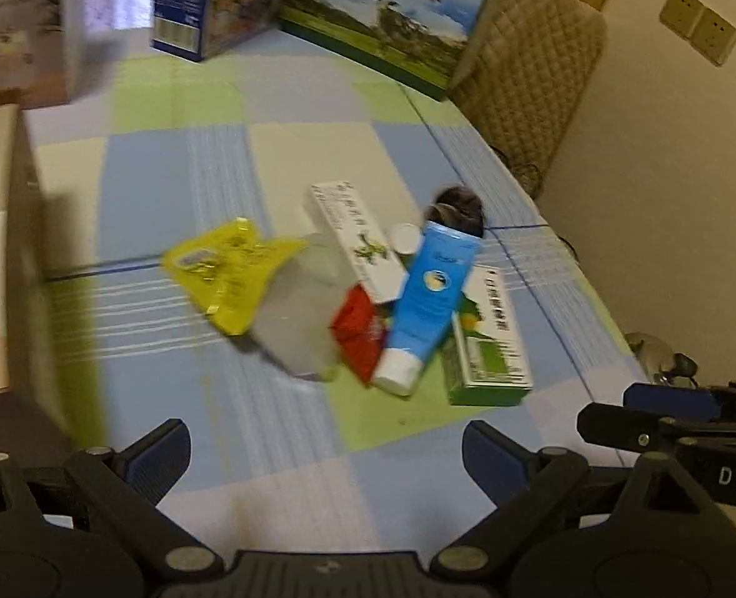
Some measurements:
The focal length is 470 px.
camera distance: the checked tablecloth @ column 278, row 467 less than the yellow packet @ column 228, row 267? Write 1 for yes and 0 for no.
1

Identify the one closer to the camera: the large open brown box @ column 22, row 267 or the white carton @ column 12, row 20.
The large open brown box.

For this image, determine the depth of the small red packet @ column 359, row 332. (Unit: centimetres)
Approx. 28.5 centimetres.

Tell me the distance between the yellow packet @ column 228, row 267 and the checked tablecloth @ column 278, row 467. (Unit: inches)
Approx. 5.3 inches.

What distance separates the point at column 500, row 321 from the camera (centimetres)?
Approx. 33.9 centimetres.

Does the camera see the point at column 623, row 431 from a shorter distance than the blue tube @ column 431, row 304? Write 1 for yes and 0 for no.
1

